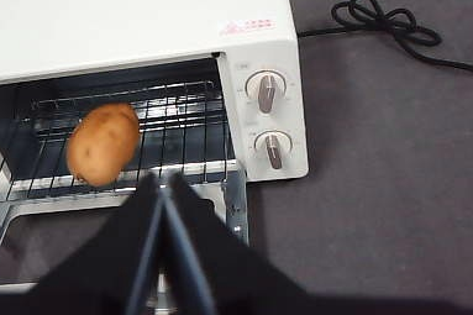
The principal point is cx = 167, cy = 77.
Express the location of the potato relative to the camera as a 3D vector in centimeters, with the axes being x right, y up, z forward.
(-6.2, -6.2, 54.2)
